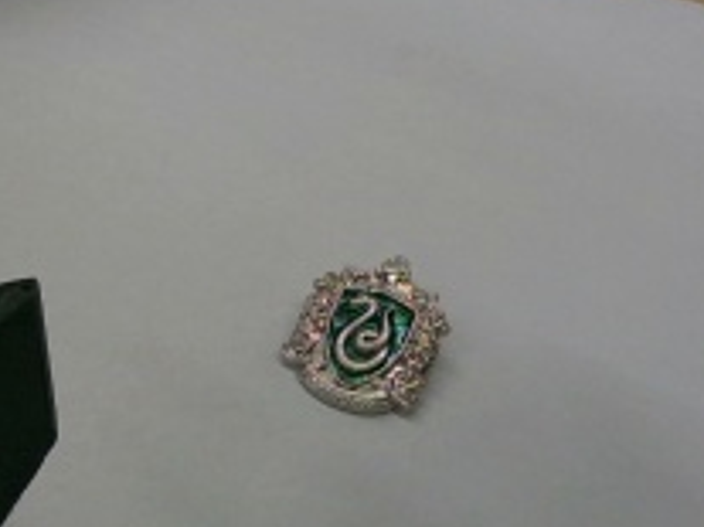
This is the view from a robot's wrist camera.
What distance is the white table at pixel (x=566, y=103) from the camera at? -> approximately 274 mm
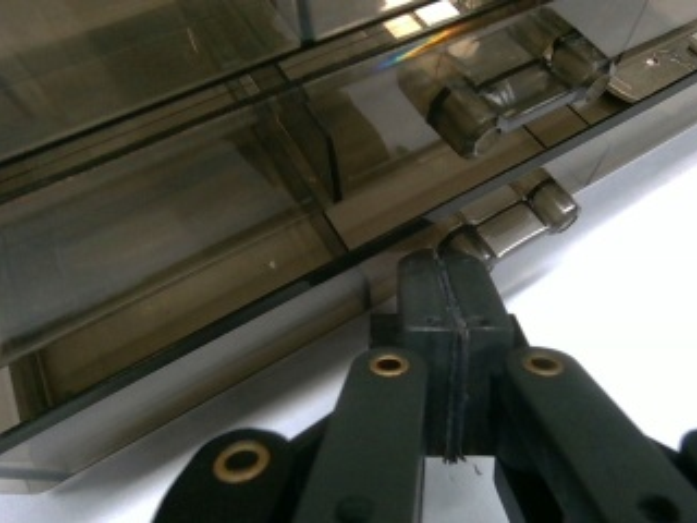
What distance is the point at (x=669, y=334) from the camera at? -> approximately 113 mm
